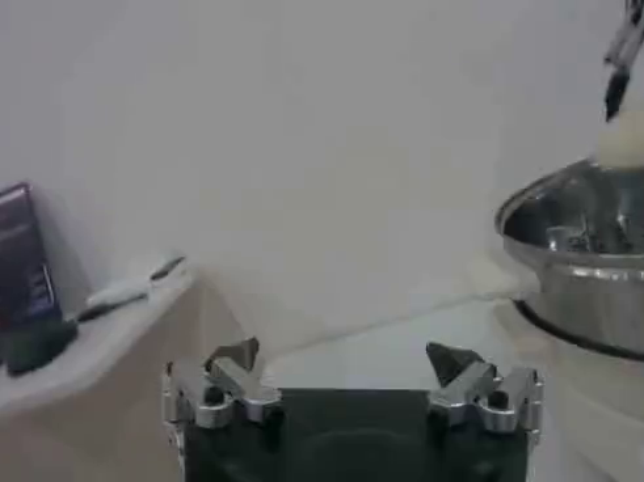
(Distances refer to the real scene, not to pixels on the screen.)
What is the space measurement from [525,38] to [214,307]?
26.33 inches

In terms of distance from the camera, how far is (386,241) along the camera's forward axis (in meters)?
0.731

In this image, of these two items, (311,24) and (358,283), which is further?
(358,283)

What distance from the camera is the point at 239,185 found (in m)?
0.744

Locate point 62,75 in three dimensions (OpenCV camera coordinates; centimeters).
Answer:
(-44.2, -28.2, 73.9)

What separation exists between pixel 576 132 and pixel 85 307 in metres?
0.832

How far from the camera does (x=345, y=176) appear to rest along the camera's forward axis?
2.342ft

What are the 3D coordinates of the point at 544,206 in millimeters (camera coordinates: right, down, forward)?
(233, -36, 449)

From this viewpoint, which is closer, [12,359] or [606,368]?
[606,368]

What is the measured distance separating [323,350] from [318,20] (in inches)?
21.20

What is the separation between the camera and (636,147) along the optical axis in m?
0.424

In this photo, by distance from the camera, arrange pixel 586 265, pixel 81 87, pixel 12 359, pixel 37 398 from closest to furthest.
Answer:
pixel 586 265, pixel 37 398, pixel 12 359, pixel 81 87

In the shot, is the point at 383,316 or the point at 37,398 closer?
the point at 37,398

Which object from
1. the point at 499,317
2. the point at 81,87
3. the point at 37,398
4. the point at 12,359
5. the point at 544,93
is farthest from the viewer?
the point at 81,87

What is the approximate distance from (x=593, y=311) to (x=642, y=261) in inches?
2.01

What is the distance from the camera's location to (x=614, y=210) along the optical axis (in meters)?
0.442

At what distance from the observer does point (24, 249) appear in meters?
0.787

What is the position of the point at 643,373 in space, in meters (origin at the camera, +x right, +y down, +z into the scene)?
(0.206, 0.085, 0.272)

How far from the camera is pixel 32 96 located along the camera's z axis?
2.479 feet

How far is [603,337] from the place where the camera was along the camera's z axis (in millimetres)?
281

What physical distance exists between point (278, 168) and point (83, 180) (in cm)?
36.1

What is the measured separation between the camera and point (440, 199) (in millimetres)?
701

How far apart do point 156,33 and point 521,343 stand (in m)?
0.694
